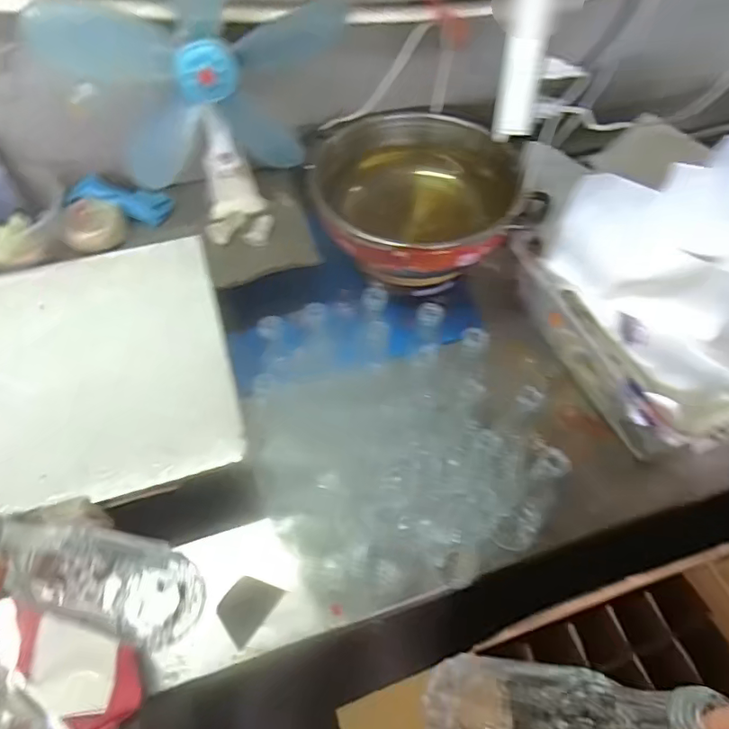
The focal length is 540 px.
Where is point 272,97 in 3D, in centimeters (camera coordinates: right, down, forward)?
(-13.8, -40.0, 80.6)

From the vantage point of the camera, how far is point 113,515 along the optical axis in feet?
2.136

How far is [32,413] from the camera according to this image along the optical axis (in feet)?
2.199

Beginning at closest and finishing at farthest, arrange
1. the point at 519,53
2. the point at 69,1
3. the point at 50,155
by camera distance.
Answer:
the point at 519,53 < the point at 69,1 < the point at 50,155

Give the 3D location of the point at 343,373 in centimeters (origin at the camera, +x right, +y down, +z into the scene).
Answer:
(-2.8, 1.2, 69.9)

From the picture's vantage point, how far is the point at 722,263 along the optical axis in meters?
0.749

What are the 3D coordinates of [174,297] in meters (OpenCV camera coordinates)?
(-0.277, -0.097, 0.780)

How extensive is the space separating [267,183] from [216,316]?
0.328 m

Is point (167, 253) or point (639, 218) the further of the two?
point (167, 253)

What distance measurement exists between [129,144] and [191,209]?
13.1cm

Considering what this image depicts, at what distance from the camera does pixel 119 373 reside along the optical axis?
69.2 centimetres

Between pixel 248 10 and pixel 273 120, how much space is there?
0.554 ft

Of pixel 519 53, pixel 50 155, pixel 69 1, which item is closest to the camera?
pixel 519 53

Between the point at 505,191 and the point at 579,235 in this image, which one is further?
the point at 505,191

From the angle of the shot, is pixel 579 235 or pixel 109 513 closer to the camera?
pixel 109 513

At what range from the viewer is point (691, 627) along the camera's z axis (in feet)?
2.593

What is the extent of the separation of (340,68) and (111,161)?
1.285 ft

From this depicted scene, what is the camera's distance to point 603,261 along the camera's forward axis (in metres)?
0.772

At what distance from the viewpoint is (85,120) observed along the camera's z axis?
0.808m

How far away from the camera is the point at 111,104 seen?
0.801 metres

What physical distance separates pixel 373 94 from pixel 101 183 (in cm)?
46.7

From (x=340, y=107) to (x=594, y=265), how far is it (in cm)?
48.1

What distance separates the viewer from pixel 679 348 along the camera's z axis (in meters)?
0.782
